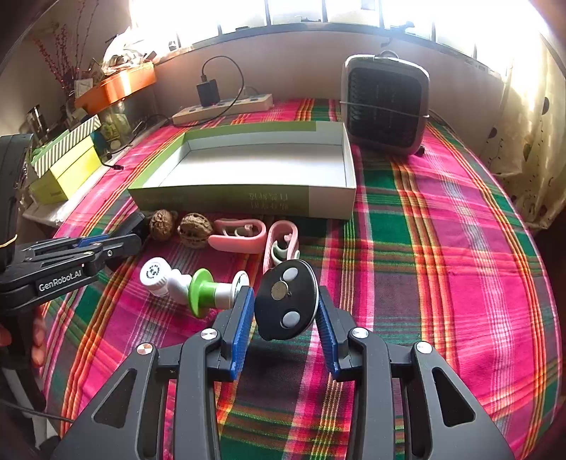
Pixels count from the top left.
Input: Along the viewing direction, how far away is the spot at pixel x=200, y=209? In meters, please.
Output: 0.20
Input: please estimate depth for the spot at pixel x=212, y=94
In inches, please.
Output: 17
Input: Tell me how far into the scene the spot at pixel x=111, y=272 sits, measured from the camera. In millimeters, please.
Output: 169
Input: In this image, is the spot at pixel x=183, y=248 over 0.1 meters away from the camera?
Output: Yes
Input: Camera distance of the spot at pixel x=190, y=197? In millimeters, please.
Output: 194
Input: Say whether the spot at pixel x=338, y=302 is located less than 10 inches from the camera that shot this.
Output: Yes
